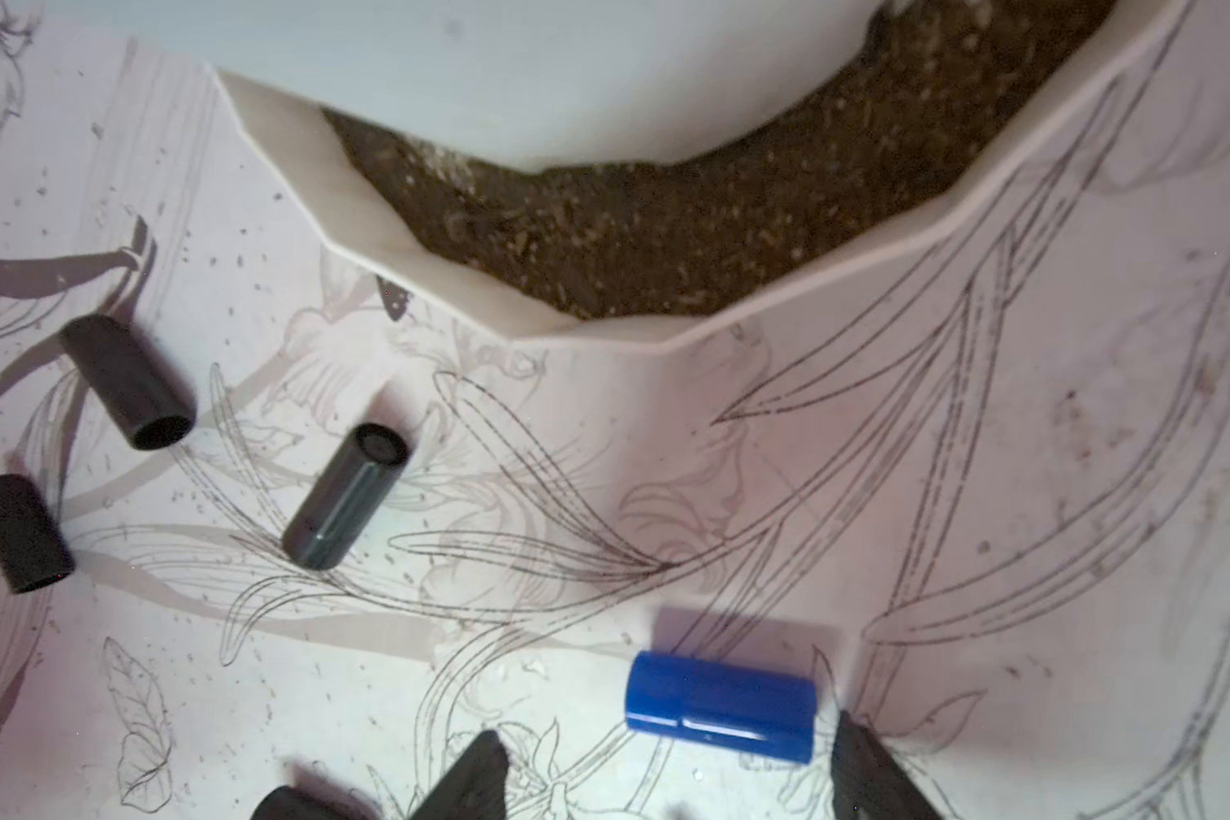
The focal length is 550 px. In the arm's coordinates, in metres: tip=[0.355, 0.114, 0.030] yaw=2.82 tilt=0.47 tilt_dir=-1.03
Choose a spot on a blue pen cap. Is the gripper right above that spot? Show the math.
Blue pen cap: at (722, 716)
Where the gripper would land: (678, 734)
Error right in the picture ≈ 0.008 m
Error up in the picture ≈ 0.004 m
Picture right, in the arm's axes = (cos(yaw), sin(yaw)) = (cos(2.82), sin(2.82)) = (-0.949, 0.316)
Picture up, in the arm's axes = (-sin(yaw), cos(yaw)) = (-0.316, -0.949)
Move = error right · picture right + error up · picture up = 0.008 · (-0.949, 0.316) + 0.004 · (-0.316, -0.949) = (-0.009, -0.001) m
Goal = tip + move = (0.355, 0.114) + (-0.009, -0.001) = (0.346, 0.113) m
Length of the move = √((-0.009)² + (-0.001)²) = 0.009 m
Lined up (within 0.02 m)? 0.009 < 0.02, so yes
